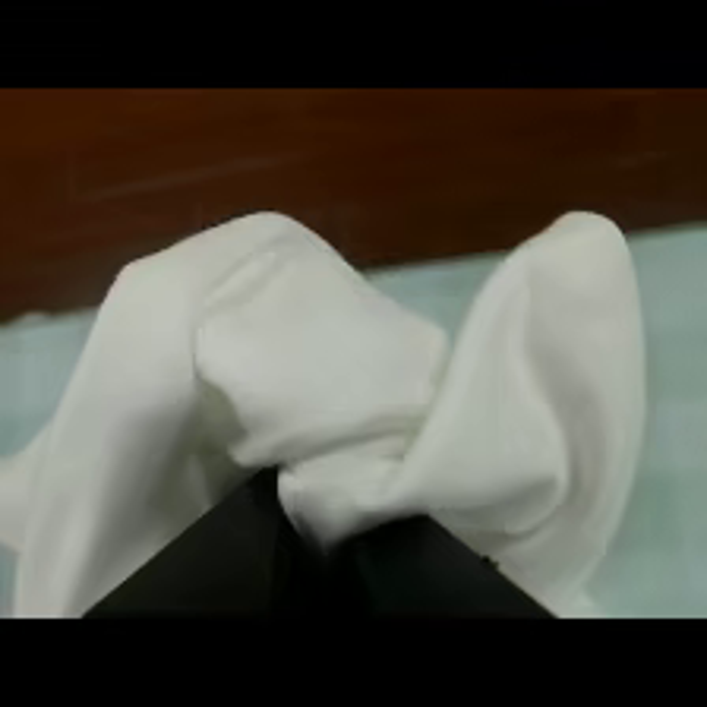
What is the depth value of the spot at pixel (620, 594)?
(A) 26.8 cm
(B) 13.6 cm
(C) 19.1 cm
(D) 37.6 cm
(D) 37.6 cm

Depth estimate for the spot at pixel (664, 282), please.
(A) 18.2 cm
(B) 41.7 cm
(C) 27.6 cm
(B) 41.7 cm

What depth does the camera see the spot at pixel (620, 569) at?
(A) 38.0 cm
(B) 22.5 cm
(A) 38.0 cm

Along the viewing direction, how far away is the spot at pixel (661, 487)?
(A) 39.7 cm
(B) 10.4 cm
(C) 20.3 cm
(A) 39.7 cm

I want to know how far the spot at pixel (667, 339) is from the spot at pixel (664, 282).
(A) 3.2 cm
(B) 5.3 cm
(C) 8.9 cm
(A) 3.2 cm

